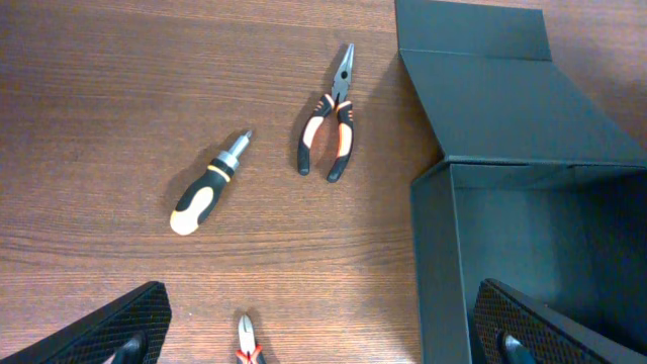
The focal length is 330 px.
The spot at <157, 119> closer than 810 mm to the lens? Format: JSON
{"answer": true}
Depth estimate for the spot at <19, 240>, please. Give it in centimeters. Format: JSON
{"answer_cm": 29.3}
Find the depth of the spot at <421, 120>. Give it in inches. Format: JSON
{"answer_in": 14.6}
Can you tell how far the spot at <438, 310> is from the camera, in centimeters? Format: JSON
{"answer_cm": 28.2}
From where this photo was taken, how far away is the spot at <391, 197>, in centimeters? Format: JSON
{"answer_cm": 34.5}
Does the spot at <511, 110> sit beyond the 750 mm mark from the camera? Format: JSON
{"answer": false}
